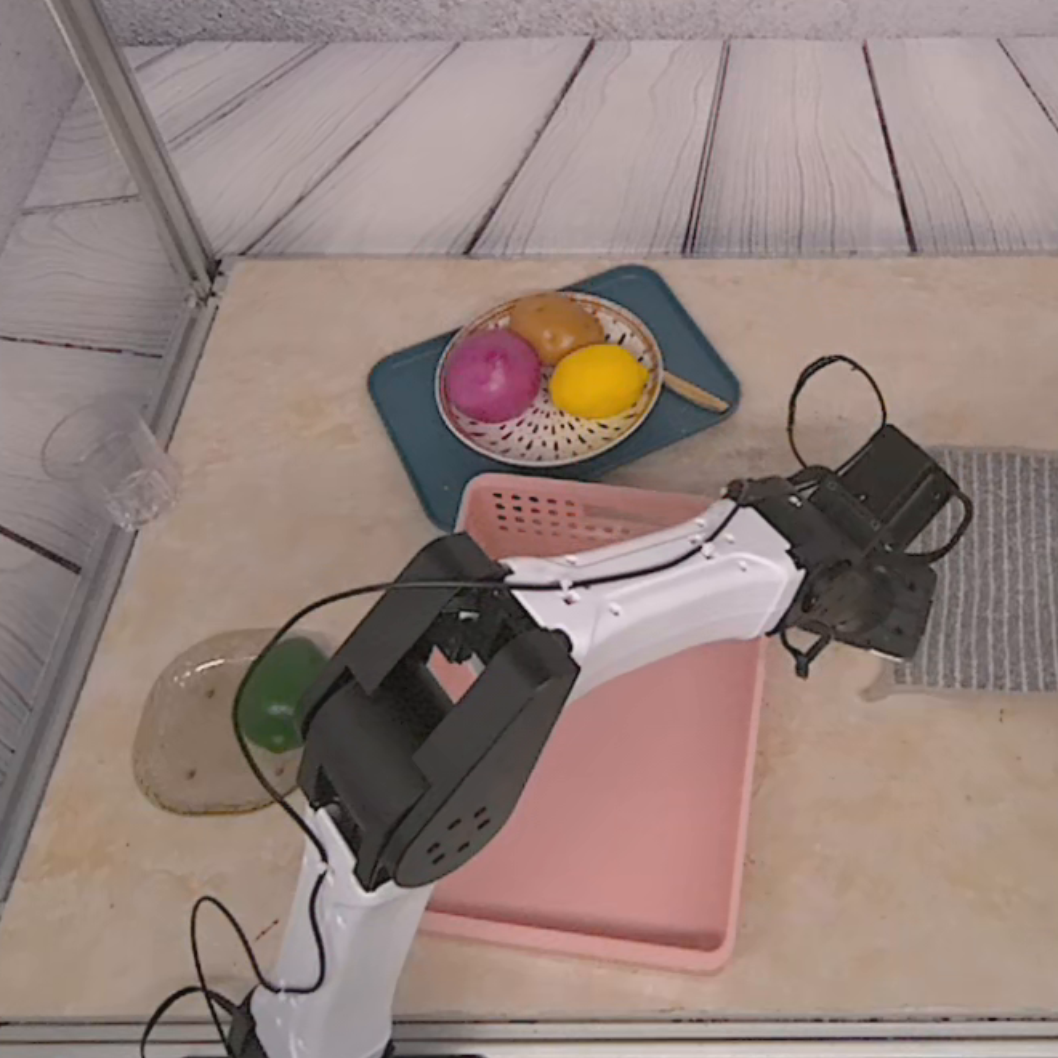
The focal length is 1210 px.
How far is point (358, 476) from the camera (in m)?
1.077
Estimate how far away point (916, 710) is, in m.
0.925
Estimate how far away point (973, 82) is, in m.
1.118
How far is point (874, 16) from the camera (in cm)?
106.2
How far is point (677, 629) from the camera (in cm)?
59.7
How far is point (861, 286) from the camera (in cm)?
123.0
